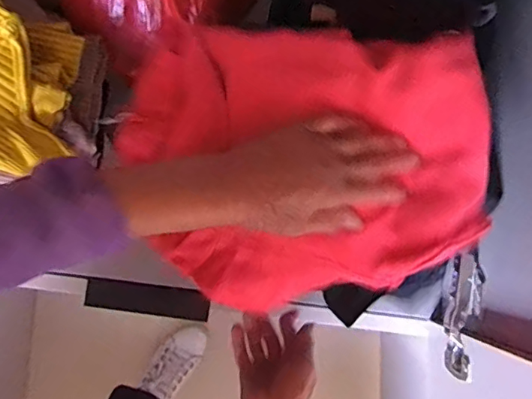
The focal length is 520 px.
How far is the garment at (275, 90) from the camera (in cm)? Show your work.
Edges: (120, 159), (493, 159)
Actual size ≈ 30.2 cm
Size in pixels = 493 - 120 = 373 px
Depth = focal length · actual size / size in pixels = 520 · 30.2 / 373 = 42.1 cm
